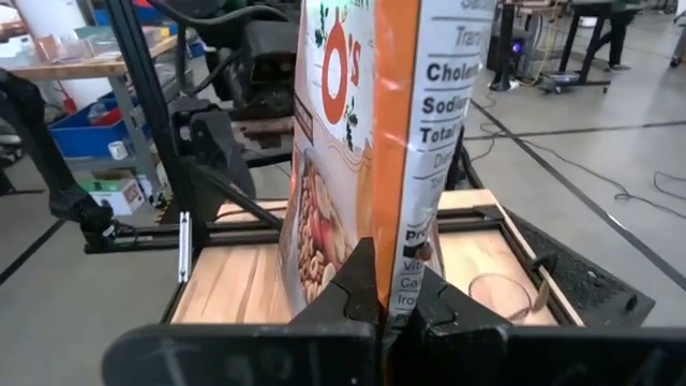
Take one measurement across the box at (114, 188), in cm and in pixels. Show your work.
Real size ≈ 41.7 cm
Edges: (99, 173), (135, 209)
Apparent size = sqrt((135 - 99)^2 + (209 - 173)^2) = 51 px
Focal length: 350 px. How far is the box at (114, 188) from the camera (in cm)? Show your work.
Depth = focal length * real size / apparent size = 350 * 41.7 / 51 = 286.2 cm
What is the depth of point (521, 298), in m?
0.696
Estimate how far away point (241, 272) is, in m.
0.794
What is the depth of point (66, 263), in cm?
243.8
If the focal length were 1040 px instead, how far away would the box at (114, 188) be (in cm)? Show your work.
Depth = focal length * real size / apparent size = 1040 * 41.7 / 51 = 850.4 cm
